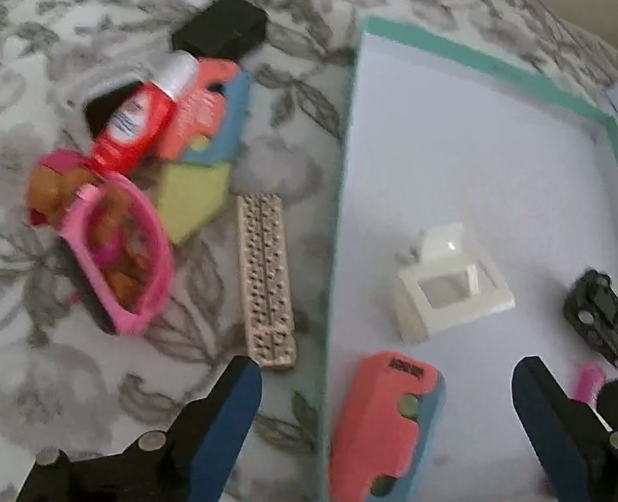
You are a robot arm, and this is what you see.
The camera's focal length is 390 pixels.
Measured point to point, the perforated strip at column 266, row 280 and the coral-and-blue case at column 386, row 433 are 8.3 cm apart.
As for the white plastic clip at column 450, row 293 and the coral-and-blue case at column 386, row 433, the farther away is the white plastic clip.
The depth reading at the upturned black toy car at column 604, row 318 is 17.6 cm.
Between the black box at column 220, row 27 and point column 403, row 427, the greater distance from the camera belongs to the black box at column 220, row 27.
